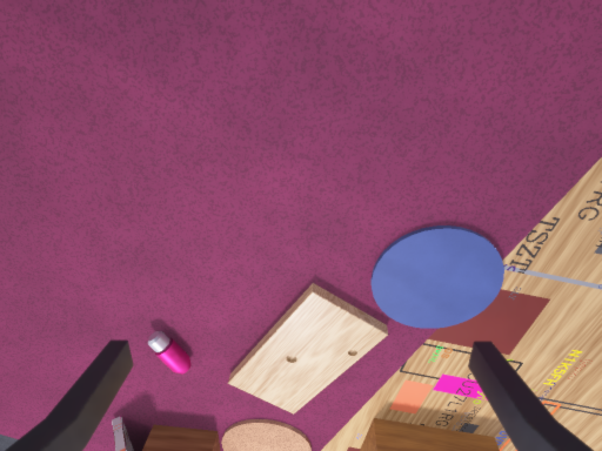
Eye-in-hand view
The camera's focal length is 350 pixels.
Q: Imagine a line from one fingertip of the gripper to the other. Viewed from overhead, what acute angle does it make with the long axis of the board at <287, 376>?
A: ~57°.
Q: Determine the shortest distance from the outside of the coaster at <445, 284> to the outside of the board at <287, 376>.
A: ~1 cm.
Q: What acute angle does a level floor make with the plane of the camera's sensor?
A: ~31°.
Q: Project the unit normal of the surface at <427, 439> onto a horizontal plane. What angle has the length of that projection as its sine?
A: ~90°.
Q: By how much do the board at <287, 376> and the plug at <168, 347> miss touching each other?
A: ~4 cm.
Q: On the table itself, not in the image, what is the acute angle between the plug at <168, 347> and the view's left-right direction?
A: ~62°.
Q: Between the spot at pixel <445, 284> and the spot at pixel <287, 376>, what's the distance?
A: ~16 cm.
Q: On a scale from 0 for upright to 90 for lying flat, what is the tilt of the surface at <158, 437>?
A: ~0°.
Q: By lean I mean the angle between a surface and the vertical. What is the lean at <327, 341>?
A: ~90°.
